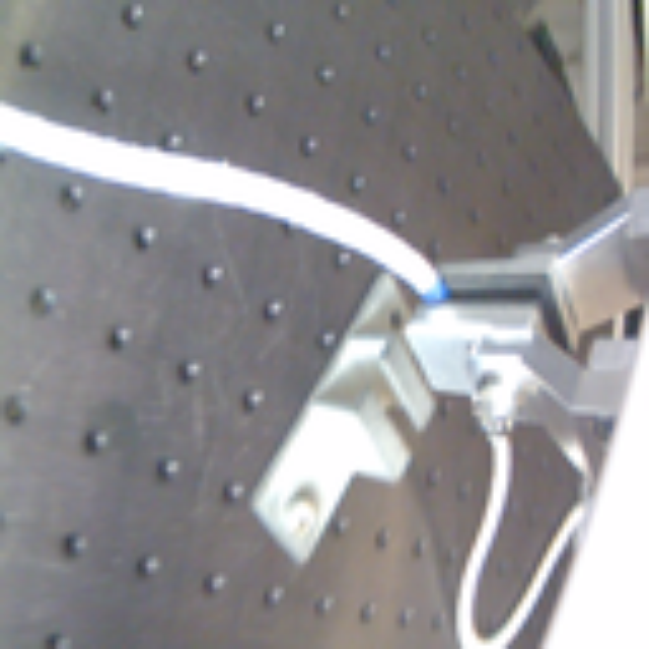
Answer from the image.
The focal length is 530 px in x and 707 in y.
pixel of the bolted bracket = [357, 433]
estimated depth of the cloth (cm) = Cloth not visible
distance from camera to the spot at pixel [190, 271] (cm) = 17
